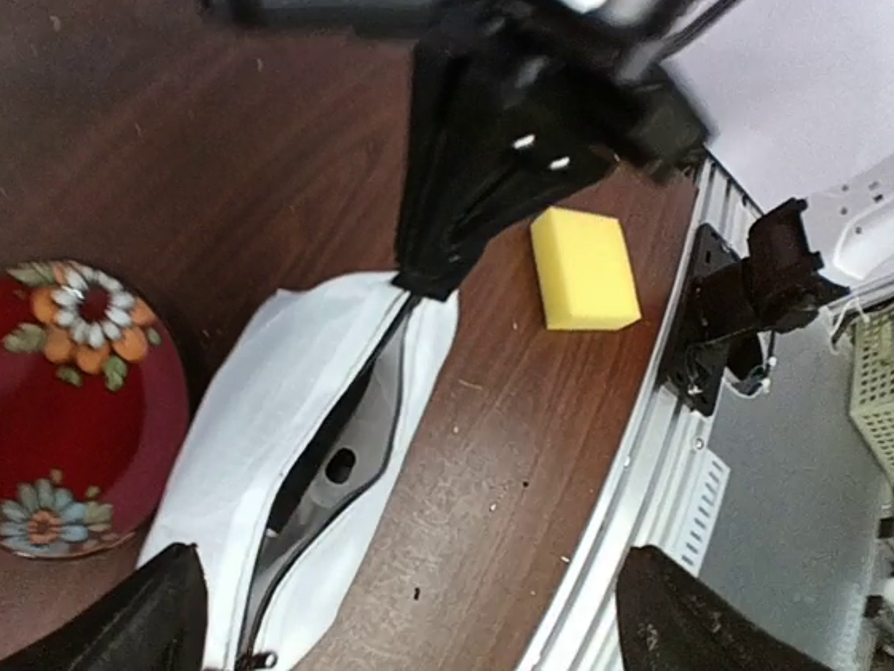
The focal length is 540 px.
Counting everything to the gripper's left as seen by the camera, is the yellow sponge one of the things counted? no
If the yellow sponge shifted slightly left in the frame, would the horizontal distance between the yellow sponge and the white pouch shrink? yes
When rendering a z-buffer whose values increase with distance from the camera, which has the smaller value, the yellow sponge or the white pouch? the white pouch
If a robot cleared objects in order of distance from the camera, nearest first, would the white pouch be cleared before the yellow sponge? yes
